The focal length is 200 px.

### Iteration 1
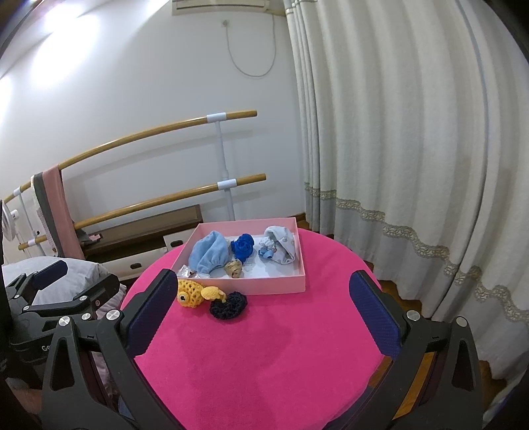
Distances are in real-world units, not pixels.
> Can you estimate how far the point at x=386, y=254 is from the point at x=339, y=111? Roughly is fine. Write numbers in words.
ninety-five centimetres
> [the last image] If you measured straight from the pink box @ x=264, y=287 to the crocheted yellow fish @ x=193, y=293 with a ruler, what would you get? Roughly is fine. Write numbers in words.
fourteen centimetres
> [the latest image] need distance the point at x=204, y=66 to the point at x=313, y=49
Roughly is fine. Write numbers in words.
eighty-four centimetres

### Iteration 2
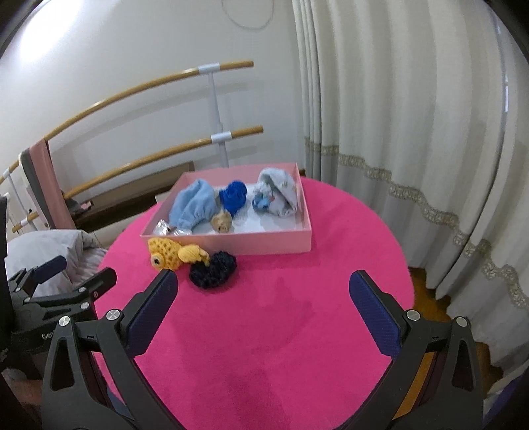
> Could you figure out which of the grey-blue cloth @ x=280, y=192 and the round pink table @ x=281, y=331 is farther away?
the grey-blue cloth
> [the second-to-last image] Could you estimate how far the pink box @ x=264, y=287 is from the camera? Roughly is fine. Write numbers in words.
thirty-seven centimetres
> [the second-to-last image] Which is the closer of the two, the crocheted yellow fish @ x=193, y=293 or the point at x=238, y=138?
the crocheted yellow fish @ x=193, y=293
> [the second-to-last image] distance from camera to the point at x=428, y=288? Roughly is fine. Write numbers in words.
eighty centimetres
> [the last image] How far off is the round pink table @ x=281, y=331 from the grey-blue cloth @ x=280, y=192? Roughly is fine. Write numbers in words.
twenty-three centimetres
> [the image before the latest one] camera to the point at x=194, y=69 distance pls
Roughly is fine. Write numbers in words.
one hundred twenty-four centimetres
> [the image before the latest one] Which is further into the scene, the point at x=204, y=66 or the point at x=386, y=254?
the point at x=204, y=66
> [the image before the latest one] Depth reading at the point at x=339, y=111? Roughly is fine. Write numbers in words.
one hundred thirteen centimetres
